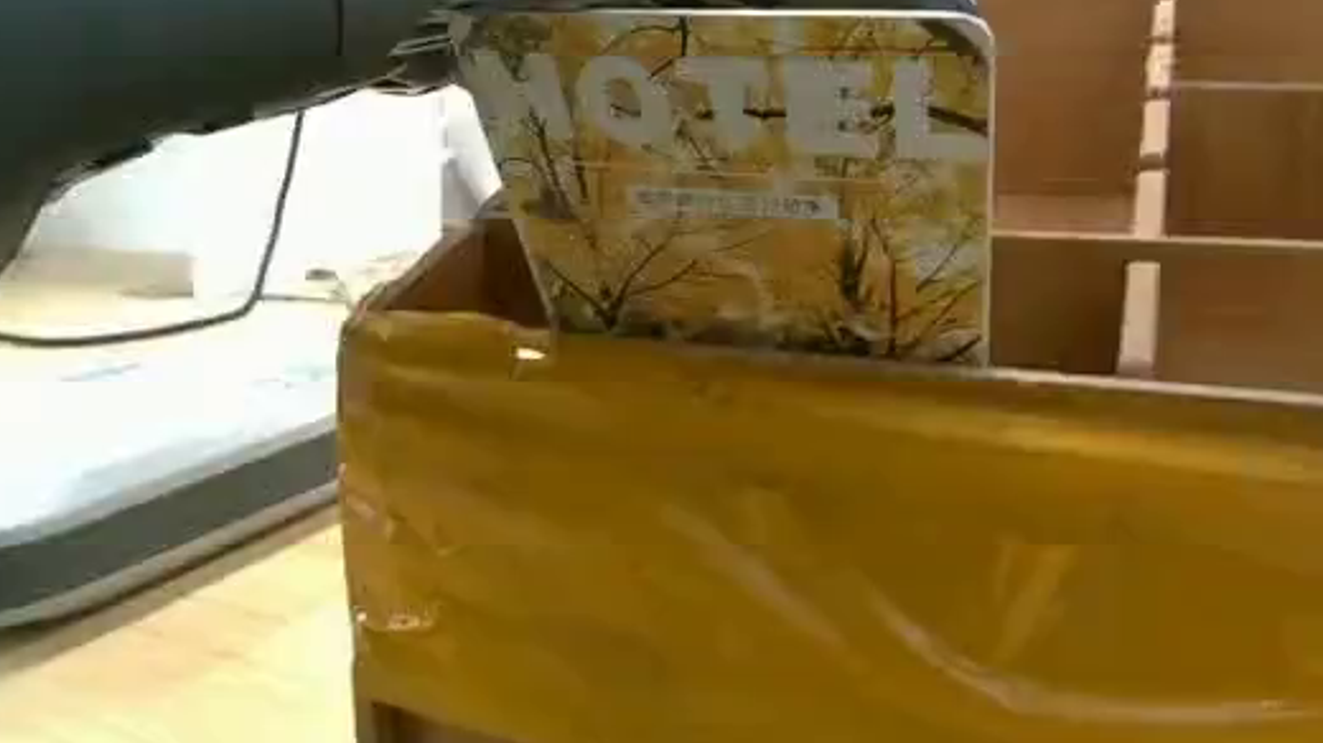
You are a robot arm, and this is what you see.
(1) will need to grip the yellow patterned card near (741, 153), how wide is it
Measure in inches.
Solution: 2.1 in
